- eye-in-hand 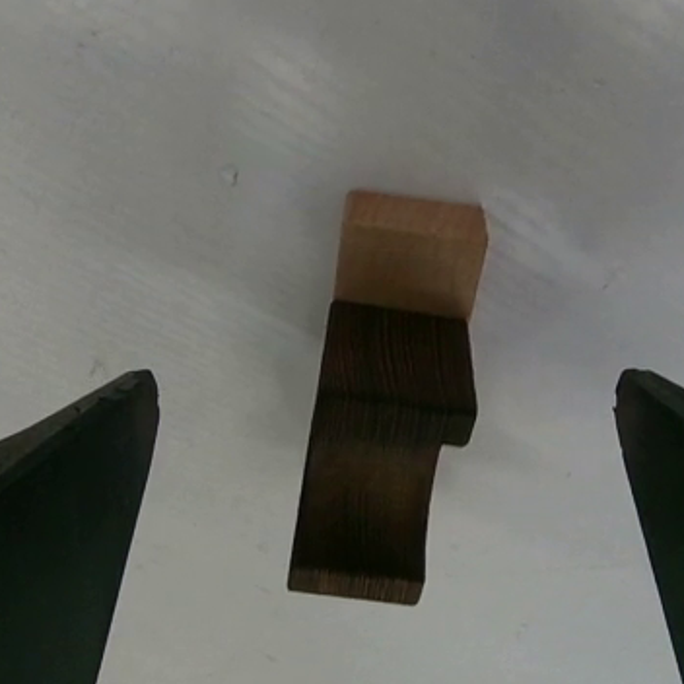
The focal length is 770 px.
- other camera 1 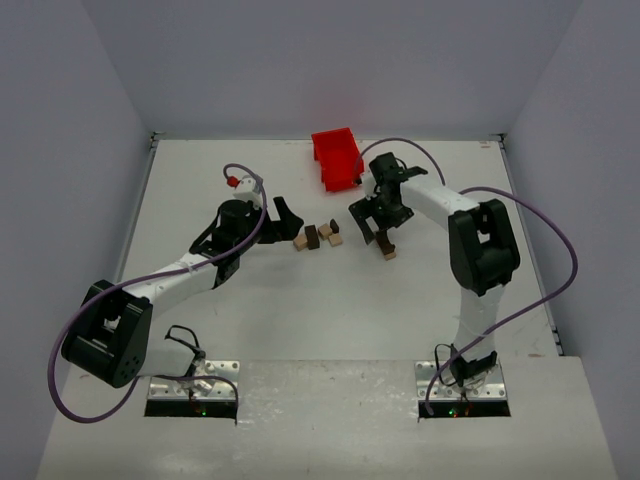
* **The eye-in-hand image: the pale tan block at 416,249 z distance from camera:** 15.5 cm
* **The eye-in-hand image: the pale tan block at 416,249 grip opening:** 2.9 cm
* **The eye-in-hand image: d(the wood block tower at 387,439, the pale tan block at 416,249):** 3.8 cm
